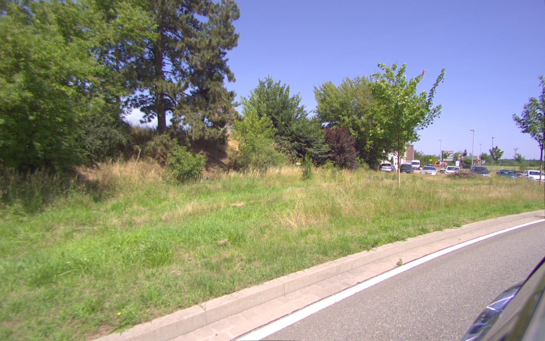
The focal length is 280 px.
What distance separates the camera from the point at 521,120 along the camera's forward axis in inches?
797

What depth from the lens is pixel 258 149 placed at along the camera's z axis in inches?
764

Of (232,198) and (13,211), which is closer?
(13,211)

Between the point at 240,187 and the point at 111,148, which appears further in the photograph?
the point at 240,187

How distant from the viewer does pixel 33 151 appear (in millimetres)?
7715

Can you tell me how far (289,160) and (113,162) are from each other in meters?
13.8

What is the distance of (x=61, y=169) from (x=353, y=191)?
9.84 m

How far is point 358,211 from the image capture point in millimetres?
7663

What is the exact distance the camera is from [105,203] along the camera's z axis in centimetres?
873

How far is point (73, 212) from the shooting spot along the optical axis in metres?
7.31

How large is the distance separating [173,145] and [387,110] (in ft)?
33.5

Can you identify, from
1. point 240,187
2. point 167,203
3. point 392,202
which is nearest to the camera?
point 392,202

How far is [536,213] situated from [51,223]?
13893mm

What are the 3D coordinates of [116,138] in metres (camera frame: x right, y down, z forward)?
(-6.24, -1.12, 11.55)

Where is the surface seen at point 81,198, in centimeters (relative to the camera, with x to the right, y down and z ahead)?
(-538, 86, 808)

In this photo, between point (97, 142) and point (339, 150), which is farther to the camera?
point (339, 150)

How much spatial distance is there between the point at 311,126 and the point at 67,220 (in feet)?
66.1

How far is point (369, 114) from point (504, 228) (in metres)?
7.30

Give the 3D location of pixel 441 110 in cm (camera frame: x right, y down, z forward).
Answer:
(705, -223, 1149)

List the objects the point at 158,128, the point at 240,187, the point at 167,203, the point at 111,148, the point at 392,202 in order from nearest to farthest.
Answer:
the point at 392,202
the point at 167,203
the point at 111,148
the point at 240,187
the point at 158,128

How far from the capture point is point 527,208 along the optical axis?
978cm

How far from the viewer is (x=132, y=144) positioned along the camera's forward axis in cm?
1259

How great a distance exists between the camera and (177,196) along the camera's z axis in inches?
422
